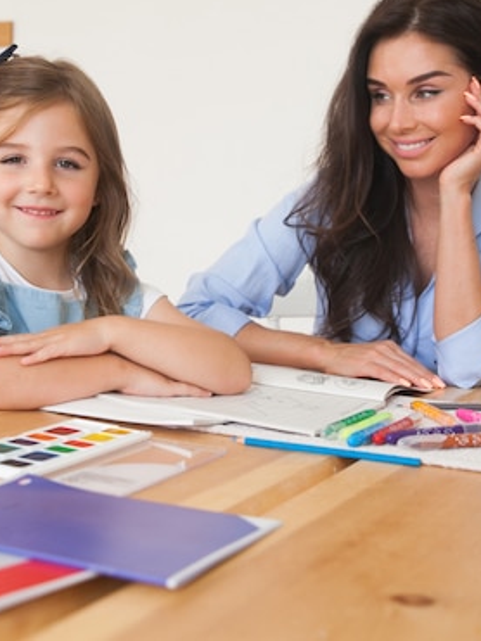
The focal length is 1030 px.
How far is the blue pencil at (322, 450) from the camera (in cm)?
89.1
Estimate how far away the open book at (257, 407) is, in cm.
107.0
